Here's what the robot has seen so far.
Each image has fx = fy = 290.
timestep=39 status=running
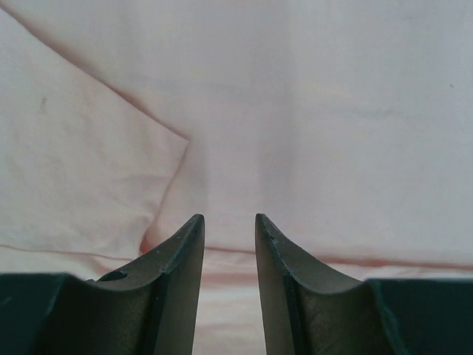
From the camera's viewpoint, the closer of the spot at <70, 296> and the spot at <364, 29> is the spot at <70, 296>.
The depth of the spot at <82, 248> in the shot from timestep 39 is 9 inches.
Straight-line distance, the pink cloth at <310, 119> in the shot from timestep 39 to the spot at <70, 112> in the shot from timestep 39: 7 inches.
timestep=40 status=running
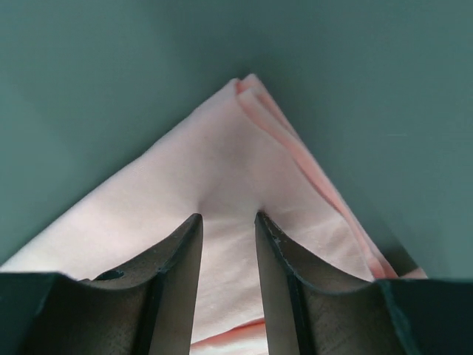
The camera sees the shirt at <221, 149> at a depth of 5 inches.
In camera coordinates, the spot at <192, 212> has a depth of 6 inches.
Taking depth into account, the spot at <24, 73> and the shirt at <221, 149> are 5 inches apart.
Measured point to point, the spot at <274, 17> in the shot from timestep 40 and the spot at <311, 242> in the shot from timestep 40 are 4 inches apart.
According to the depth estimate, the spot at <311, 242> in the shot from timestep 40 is 6 inches from the camera.
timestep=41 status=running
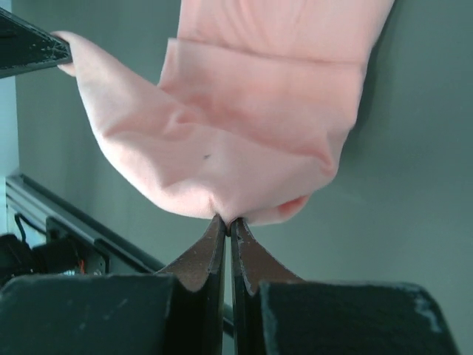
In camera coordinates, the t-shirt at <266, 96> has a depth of 10 inches.
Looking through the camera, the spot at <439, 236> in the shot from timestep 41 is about 9 inches away.
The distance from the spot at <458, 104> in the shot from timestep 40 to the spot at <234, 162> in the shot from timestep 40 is 4 inches.
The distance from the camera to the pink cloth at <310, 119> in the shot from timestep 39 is 9 inches.
